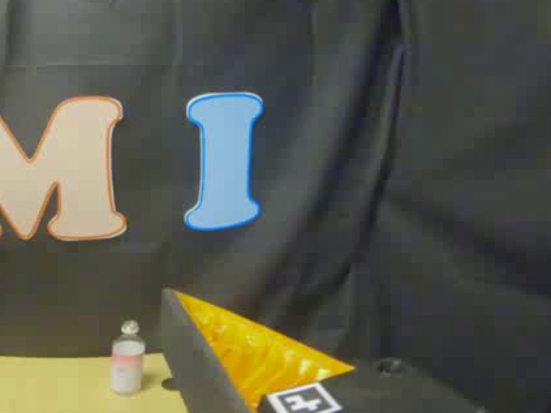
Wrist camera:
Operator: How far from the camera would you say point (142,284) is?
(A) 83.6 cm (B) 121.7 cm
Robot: (A)
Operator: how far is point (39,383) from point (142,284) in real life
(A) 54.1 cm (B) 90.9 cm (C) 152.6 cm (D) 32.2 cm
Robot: (D)
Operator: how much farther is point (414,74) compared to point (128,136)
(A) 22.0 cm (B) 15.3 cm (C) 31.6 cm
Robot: (A)
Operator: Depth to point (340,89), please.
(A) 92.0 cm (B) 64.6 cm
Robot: (A)
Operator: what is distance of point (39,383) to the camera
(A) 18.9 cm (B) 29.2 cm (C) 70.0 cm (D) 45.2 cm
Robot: (C)
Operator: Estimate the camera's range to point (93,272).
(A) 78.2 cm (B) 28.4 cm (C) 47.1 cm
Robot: (A)
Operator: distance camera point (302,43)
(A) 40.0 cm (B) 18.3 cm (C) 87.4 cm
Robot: (C)
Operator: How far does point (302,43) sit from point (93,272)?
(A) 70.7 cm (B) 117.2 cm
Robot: (A)
